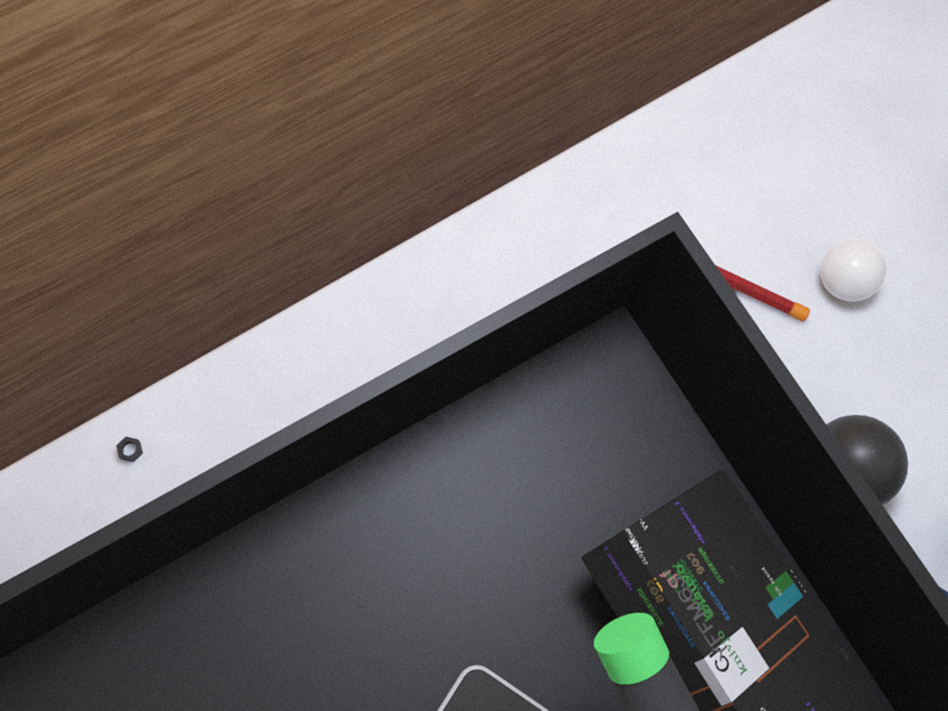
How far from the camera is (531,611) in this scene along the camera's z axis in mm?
629

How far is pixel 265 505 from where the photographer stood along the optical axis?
623mm

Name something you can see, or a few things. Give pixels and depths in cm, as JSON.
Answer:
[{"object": "nut", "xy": [124, 443], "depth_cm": 63.3}]

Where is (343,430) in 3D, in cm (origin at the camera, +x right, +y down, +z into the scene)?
(-6.7, 3.9, 56.3)

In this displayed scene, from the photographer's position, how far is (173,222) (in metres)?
0.995

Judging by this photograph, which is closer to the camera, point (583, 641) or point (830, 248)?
point (583, 641)

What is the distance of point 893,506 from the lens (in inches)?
26.44

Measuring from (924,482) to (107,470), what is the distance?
494mm

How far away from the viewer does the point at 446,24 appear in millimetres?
975

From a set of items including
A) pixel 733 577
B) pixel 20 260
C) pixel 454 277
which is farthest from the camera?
pixel 20 260

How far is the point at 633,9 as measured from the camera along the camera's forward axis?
46.94 inches

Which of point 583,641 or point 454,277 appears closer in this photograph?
point 583,641

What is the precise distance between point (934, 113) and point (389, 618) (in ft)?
1.659

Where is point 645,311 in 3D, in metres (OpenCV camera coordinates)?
(0.105, -0.027, 0.665)

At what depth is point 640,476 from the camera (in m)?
0.659

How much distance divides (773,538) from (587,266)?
0.215 meters

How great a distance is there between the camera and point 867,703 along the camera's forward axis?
1.948 feet

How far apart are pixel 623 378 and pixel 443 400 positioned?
4.60 inches
